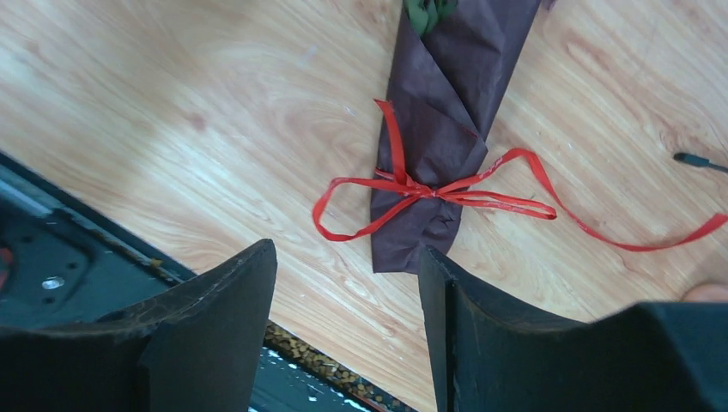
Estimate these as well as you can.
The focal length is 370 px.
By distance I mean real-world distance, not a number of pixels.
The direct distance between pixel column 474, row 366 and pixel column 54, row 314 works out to 15.6 inches.
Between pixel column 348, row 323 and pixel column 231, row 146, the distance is 7.7 inches.
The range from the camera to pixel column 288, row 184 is 12.6 inches.
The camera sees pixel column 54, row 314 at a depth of 12.8 inches.
